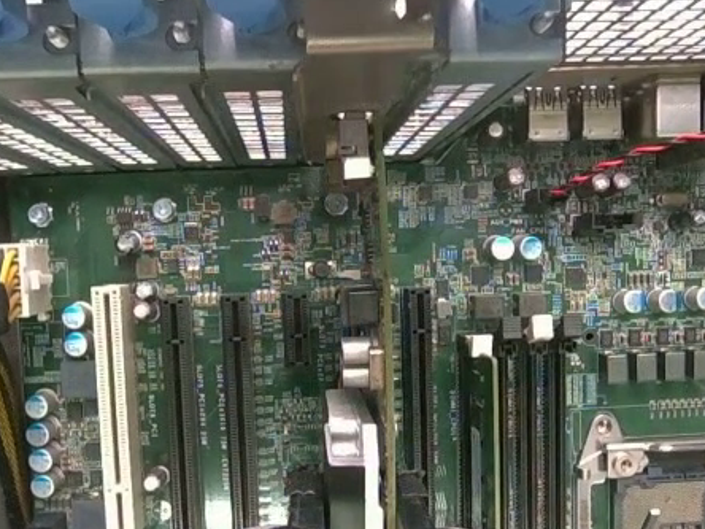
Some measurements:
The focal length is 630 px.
<question>From the viewpoint of this shot, is point (542, 96) under 85 mm away? (yes/no)</question>
<answer>No</answer>
<question>Find the distance between point (648, 367) and the camera. Measure in millimetres.</question>
<answer>220 mm</answer>
<question>Camera-to-point (431, 413) range? Measure in millimetres.</question>
<answer>216 mm</answer>
<question>Guess how far point (464, 391) is from the lens. Measure in millimetres.</question>
<answer>215 mm</answer>
<question>In this picture, how far from the camera is point (540, 423)? Measure in millimetres.</question>
<answer>221 mm</answer>
<question>What distance is point (3, 453) from the camera at? Measure in millimetres.</question>
<answer>196 mm</answer>
<question>quick q: point (512, 469) under 480 mm from the cam? (yes/no)</question>
<answer>Yes</answer>
